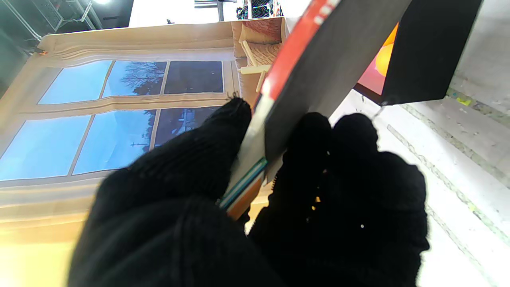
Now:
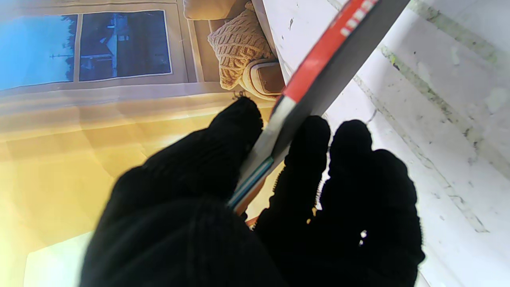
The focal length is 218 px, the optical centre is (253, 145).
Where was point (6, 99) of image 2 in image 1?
[91, 181]
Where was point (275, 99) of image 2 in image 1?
hidden
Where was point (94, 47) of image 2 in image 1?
[166, 137]
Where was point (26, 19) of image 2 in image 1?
[117, 112]
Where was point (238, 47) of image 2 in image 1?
hidden
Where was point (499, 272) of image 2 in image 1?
out of view
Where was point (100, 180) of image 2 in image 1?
hidden
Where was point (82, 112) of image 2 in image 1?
hidden
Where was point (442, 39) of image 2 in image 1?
out of view
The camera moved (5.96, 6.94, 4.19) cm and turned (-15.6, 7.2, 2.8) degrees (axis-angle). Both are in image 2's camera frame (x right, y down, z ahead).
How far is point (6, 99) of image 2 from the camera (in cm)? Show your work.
Match in image 1: (91, 181)
Lens distortion: too large to triangulate
Depth by eye ≈ 47.2 cm
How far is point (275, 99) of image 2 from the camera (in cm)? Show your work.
Match in image 1: hidden, so can't triangulate
Depth by eye ≈ 57.6 cm
